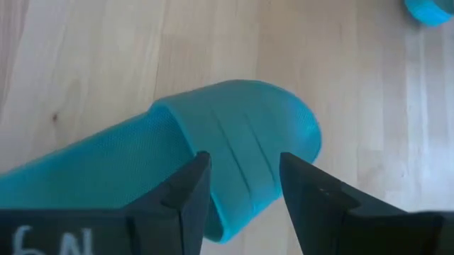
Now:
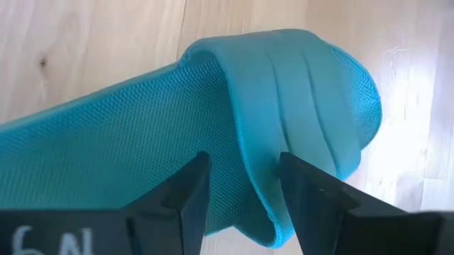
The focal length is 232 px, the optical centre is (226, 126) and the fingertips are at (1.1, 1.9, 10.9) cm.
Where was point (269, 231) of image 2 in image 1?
[219, 232]
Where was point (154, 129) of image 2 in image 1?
[132, 162]
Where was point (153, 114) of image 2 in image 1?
[131, 152]
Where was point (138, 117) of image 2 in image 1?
[120, 155]
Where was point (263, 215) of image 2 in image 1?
[216, 222]
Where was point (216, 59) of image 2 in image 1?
[171, 113]
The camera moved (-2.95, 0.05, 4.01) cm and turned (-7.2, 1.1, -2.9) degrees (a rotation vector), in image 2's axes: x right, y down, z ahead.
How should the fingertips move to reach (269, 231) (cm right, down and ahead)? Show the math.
Same point in image 1: (219, 232)
Lens distortion: small
Without the rotation = (219, 232) rotated by (7.2, -1.1, 2.9) degrees = (211, 198)
Parallax in x = 211 - 269 = -58 px
Pixels from centre = 211 - 226 = -15 px
Depth = (focal length · move right - pixels from centre · move ahead) / parallax = (232 · (-2.95) - (-15) · 4.01) / (-58) = (-684.4 - (-60.15)) / (-58) = -624.25 / (-58) = 10.8 cm
Right of the camera = (x - centre x) · depth / focal length = (269 - 226) · 10.8 / 232 = 2.0 cm
Down from the camera = (y - centre y) · depth / focal length = (231 - 126) · 10.8 / 232 = 4.9 cm
Offset = (right, down, depth) - fingertips = (2.0, 4.9, 10.8) - (1.1, 1.9, 10.9) = (0.9, 3.0, -0.1) cm
Is that point where the fingertips would close? no
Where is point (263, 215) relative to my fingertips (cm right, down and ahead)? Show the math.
Same point in image 1: (216, 222)
Lens distortion: small
Without the rotation = (216, 222) rotated by (7.2, -1.1, 2.9) degrees = (208, 189)
Parallax in x = 208 - 263 = -55 px
Pixels from centre = 208 - 226 = -18 px
Depth = (focal length · move right - pixels from centre · move ahead) / parallax = (232 · (-2.95) - (-18) · 4.01) / (-55) = (-684.4 - (-72.18)) / (-55) = -612.22 / (-55) = 11.1 cm
Right of the camera = (x - centre x) · depth / focal length = (263 - 226) · 11.1 / 232 = 1.8 cm
Down from the camera = (y - centre y) · depth / focal length = (215 - 126) · 11.1 / 232 = 4.3 cm
Offset = (right, down, depth) - fingertips = (1.8, 4.3, 11.1) - (1.1, 1.9, 10.9) = (0.7, 2.4, 0.2) cm
Is that point where the fingertips would close? no
